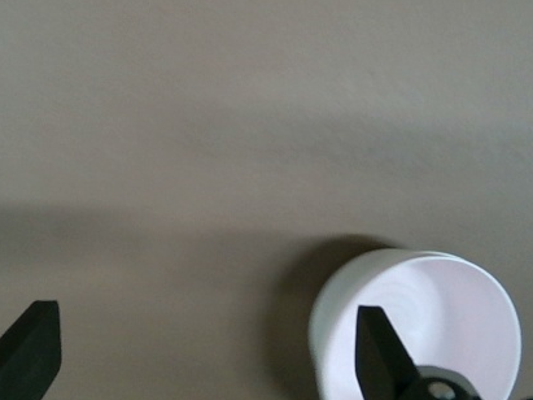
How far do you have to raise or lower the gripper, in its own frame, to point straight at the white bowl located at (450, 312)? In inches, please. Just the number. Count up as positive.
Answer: -1.9
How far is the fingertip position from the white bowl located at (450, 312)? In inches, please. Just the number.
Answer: 7.6
